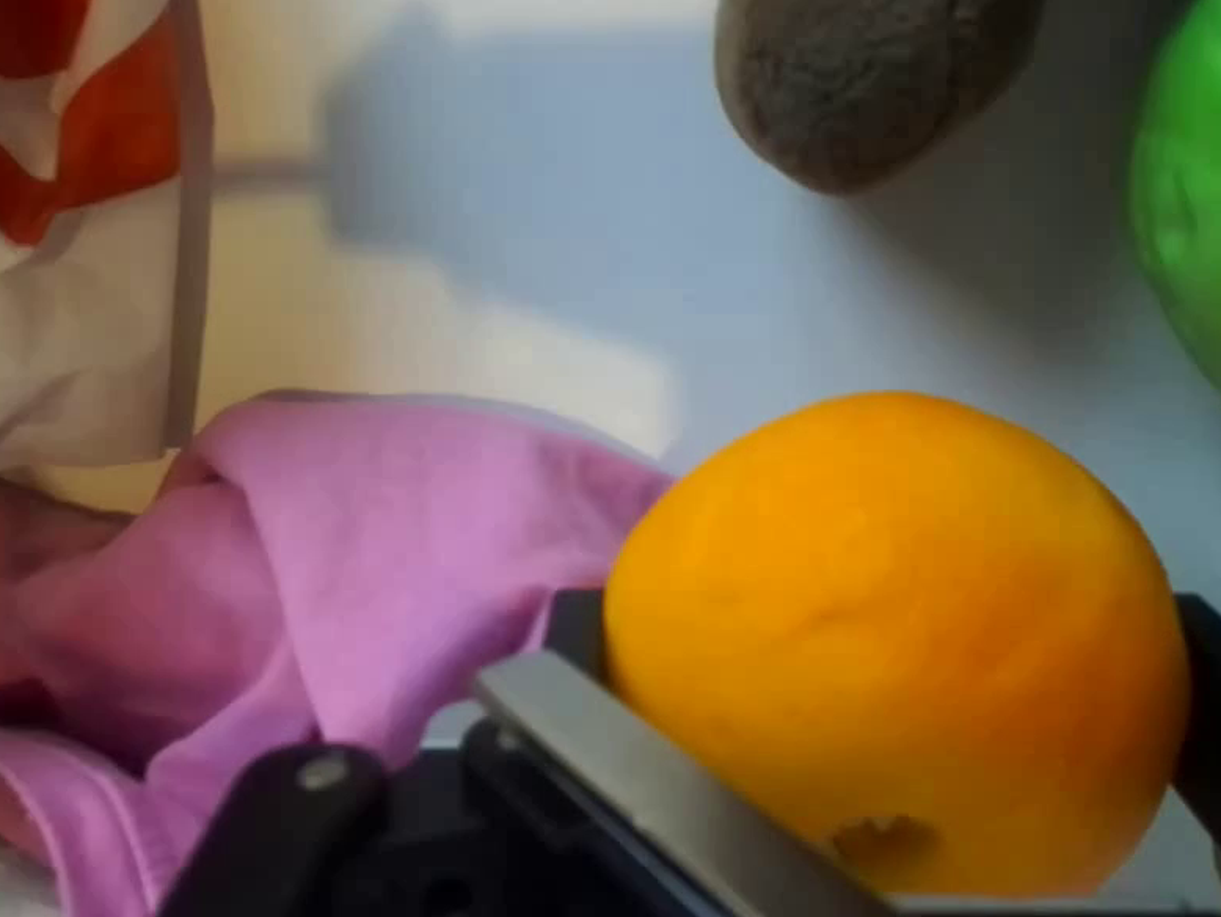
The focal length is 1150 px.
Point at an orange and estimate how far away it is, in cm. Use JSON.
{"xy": [901, 589], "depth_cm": 12.1}
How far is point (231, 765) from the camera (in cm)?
19.1
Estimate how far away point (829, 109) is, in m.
0.147
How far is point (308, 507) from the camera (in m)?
0.184
